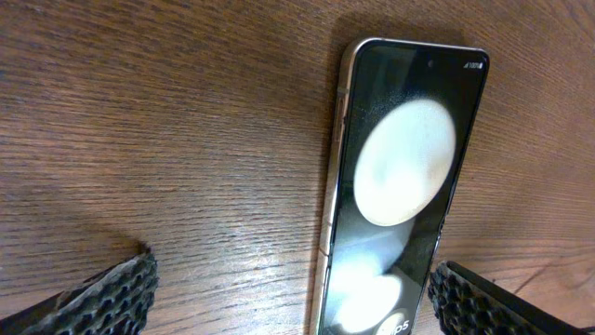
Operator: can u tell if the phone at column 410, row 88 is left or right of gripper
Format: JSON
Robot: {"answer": "right"}
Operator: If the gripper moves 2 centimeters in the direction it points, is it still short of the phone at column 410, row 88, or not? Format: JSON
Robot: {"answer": true}
